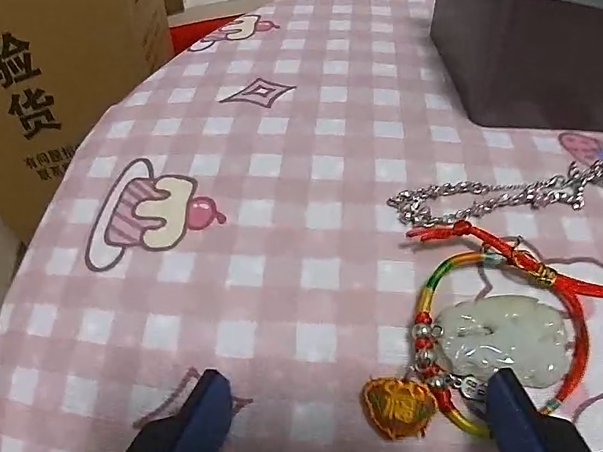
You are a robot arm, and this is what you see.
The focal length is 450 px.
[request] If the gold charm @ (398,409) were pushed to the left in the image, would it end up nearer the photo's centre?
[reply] Yes.
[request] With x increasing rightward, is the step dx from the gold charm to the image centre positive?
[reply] No.
